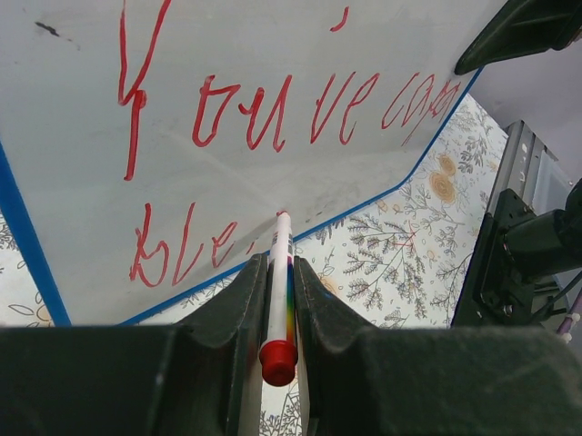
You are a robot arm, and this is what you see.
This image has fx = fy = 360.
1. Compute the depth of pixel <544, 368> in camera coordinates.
1.2 in
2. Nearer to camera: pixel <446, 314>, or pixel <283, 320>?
pixel <283, 320>
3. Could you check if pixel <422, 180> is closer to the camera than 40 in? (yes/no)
yes
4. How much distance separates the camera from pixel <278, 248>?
6.0 in
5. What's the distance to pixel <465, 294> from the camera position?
13.4 in
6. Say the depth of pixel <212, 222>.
6.6 in
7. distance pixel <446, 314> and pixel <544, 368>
12.5 in
